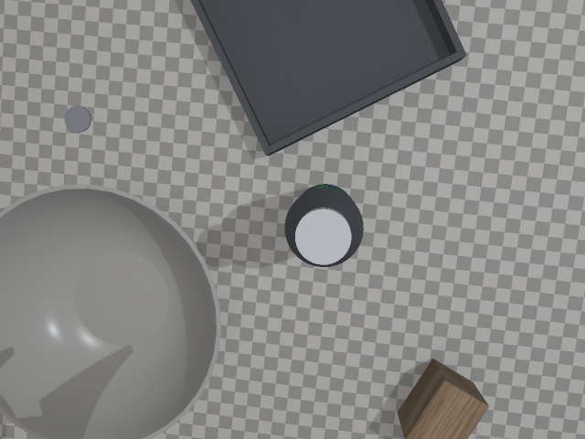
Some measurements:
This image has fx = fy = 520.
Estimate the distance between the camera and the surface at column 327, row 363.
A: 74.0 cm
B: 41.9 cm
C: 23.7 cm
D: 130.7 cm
B

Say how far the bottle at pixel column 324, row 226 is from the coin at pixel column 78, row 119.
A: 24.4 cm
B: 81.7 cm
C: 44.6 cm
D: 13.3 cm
A

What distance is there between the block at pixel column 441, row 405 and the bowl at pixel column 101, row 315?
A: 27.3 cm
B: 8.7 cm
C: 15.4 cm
A

